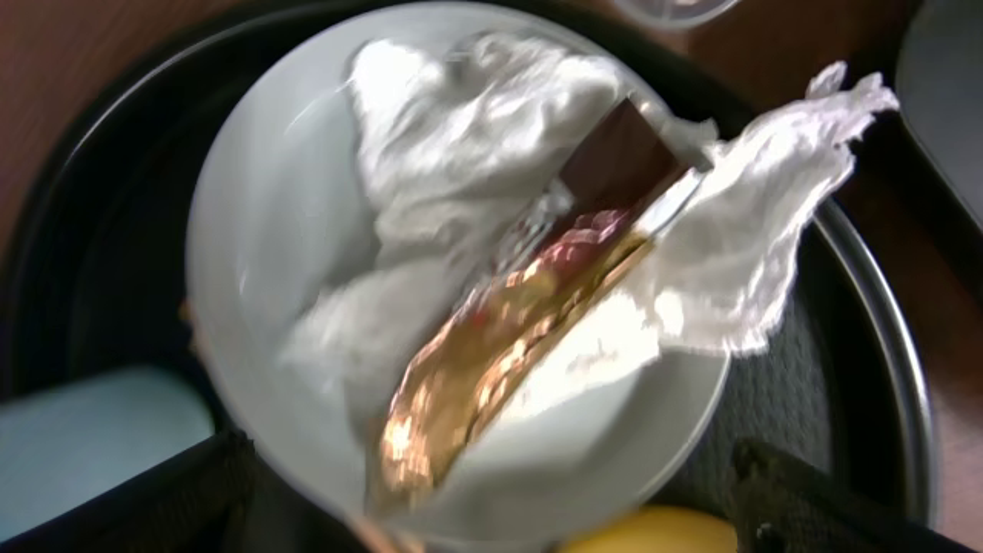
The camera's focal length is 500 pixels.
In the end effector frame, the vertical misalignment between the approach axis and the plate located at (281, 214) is 14 mm up.
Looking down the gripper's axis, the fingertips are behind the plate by 107 mm.
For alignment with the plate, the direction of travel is left.
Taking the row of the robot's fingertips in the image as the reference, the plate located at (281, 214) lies above it.
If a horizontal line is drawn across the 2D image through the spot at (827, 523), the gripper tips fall above it.
